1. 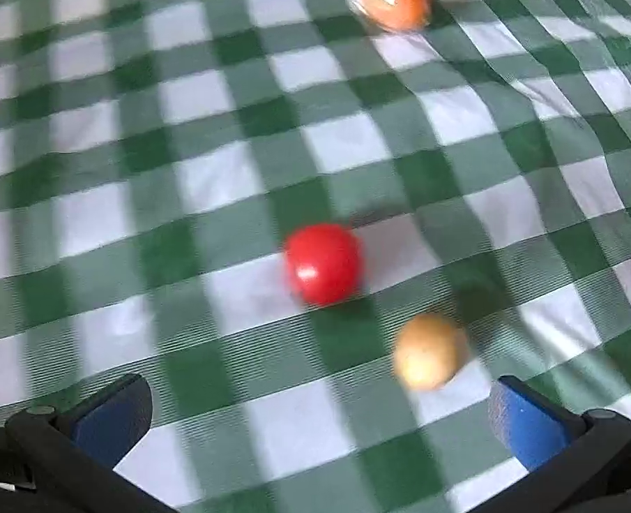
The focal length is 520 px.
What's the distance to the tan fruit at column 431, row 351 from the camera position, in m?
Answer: 0.180 meters
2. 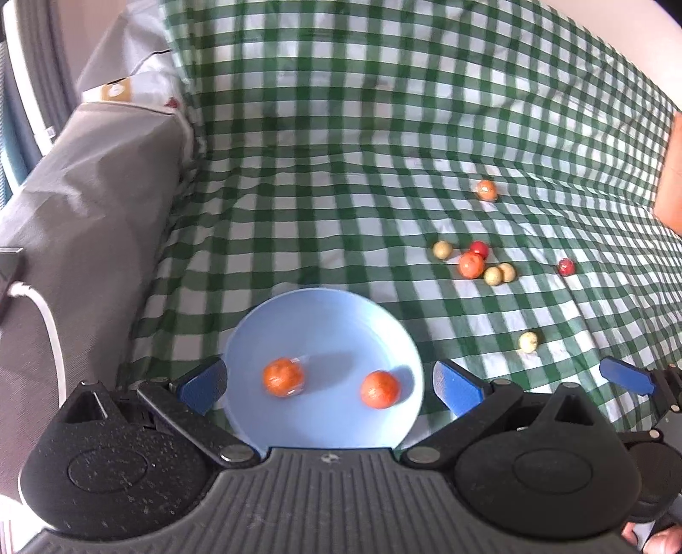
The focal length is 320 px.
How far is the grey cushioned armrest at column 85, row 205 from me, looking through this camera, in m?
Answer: 0.238 meters
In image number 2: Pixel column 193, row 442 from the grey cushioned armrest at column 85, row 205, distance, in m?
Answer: 0.299 meters
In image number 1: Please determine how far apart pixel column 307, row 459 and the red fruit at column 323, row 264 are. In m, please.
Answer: 0.072 meters
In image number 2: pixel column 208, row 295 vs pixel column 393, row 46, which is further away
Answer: pixel column 393, row 46
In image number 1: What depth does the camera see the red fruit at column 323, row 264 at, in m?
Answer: 0.193 meters
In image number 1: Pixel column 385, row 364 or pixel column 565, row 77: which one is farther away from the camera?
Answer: pixel column 565, row 77
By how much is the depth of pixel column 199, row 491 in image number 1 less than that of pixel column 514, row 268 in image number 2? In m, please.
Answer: 0.264 meters
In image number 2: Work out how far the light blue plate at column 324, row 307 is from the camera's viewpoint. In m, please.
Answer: 0.350 meters
